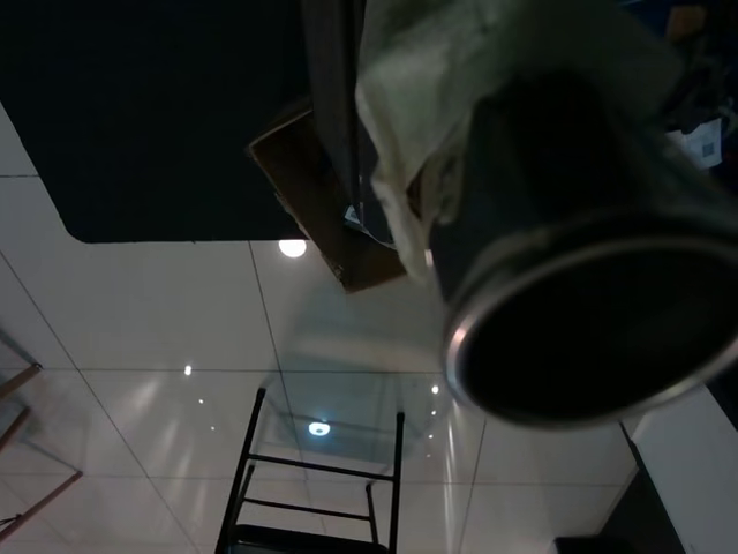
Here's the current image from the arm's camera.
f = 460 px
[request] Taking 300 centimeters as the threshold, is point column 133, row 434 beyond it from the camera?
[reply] No.
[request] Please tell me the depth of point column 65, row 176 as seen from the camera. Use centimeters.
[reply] 76.3 centimeters.
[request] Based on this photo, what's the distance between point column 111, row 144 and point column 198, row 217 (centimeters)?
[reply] 17.5 centimeters.
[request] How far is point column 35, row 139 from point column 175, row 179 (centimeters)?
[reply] 22.3 centimeters.
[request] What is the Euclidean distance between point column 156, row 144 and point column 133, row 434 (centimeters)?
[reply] 86.9 centimeters.
